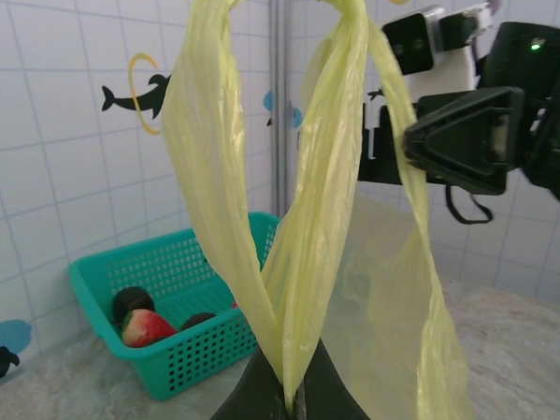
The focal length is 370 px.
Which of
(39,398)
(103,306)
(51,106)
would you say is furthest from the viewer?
(103,306)

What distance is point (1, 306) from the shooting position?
48.0 centimetres

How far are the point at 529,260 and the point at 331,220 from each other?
0.757 m

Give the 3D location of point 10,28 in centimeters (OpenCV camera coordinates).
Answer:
(-32.0, -21.6, 43.4)

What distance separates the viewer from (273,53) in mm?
827

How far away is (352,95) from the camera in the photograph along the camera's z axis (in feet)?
0.258

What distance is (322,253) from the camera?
0.075 meters

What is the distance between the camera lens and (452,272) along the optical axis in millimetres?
764

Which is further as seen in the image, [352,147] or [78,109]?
[78,109]

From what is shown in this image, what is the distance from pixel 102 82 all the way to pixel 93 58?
3.4cm

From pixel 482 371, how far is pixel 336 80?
51.8cm

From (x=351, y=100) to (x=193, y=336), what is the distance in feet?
1.182

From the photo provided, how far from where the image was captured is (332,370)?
0.215 feet

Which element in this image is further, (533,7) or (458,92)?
(533,7)

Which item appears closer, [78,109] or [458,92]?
[458,92]

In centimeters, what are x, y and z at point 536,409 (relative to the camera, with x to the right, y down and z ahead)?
(29.3, 22.8, 41.3)

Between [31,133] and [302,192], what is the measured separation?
1.704ft

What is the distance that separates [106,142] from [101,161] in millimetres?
29

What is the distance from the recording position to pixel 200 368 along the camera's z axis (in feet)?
1.436

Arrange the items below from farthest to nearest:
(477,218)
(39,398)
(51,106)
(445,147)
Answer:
1. (477,218)
2. (51,106)
3. (39,398)
4. (445,147)

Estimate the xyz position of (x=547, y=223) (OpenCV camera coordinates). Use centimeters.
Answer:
(47.6, 2.3, 64.0)

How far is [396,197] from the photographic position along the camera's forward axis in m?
0.788

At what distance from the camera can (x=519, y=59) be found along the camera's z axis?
248 mm
